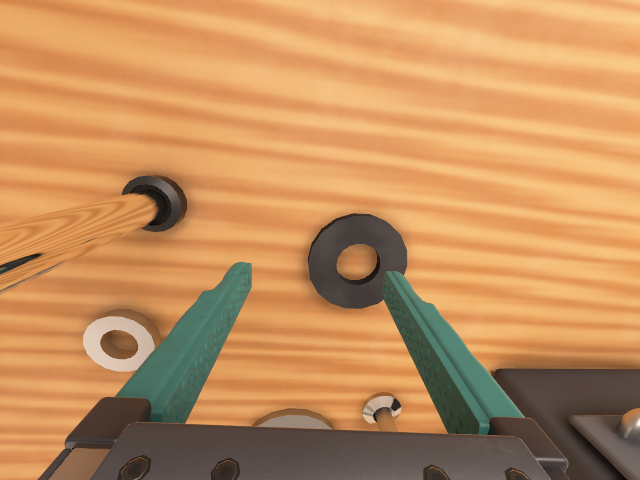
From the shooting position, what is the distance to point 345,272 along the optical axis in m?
0.25

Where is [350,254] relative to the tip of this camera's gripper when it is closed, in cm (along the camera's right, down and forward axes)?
(2.9, -1.1, 8.0)

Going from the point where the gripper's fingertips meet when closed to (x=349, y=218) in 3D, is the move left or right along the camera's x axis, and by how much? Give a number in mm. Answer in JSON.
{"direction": "right", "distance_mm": 26}

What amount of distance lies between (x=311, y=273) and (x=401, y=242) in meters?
0.08

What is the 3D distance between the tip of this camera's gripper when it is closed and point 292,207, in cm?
8.4

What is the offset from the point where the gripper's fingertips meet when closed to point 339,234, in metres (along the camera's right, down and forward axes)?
(0.018, -0.029, 0.063)

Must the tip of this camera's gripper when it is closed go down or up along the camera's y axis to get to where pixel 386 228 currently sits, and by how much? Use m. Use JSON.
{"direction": "up", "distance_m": 0.034}

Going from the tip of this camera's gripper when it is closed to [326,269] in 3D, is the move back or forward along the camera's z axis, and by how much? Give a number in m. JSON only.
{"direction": "forward", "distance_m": 0.072}

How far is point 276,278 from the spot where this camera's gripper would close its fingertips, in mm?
91

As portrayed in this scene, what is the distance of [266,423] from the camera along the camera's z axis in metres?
0.29

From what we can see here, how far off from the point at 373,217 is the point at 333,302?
86 mm

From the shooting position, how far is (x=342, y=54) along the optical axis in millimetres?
198

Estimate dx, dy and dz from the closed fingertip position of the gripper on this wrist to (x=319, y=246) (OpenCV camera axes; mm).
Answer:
(1, -19, 64)

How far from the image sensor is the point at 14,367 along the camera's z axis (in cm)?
25.3

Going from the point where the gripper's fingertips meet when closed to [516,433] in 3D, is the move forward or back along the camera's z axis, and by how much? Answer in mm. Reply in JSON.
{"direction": "back", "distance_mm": 100}

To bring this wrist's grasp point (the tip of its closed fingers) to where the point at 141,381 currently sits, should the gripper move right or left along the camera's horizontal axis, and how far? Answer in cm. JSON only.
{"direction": "left", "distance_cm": 4.8}

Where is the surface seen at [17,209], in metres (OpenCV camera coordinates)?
(-0.238, -0.024, 0.212)

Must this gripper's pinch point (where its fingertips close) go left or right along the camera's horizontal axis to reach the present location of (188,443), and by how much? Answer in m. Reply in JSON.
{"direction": "left", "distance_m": 0.023}

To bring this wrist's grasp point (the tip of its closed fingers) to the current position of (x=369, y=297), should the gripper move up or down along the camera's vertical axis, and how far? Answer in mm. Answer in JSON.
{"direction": "down", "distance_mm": 29}

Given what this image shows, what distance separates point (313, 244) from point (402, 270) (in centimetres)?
8.5
